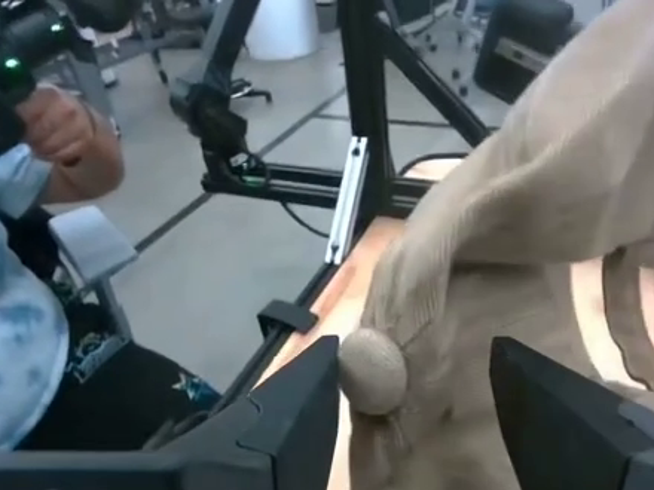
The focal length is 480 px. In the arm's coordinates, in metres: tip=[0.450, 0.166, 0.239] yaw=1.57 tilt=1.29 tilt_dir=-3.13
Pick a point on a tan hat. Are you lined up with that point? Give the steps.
Tan hat: pixel (463, 282)
Spot straight below the gripper: (416, 351)
Gap right in the image ≈ 0.010 m
Gap up in the image ≈ 0.009 m
Image right, in the arm's axes = (cos(yaw), sin(yaw)) = (cos(1.57), sin(1.57)) = (0.001, 1.000)
Image up, in the arm's axes = (-sin(yaw), cos(yaw)) = (-1.000, 0.001)
Move = gap right * image right + gap up * image up = 0.010 * (0.001, 1.000) + 0.009 * (-1.000, 0.001) = (-0.009, 0.010) m
Target = tip + move = (0.450, 0.166) + (-0.009, 0.010) = (0.441, 0.176) m
Length of the move = sqrt((-0.009)^2 + 0.010^2) = 0.013 m
Lined up (within 0.02 m)? 0.013 < 0.02, so yes
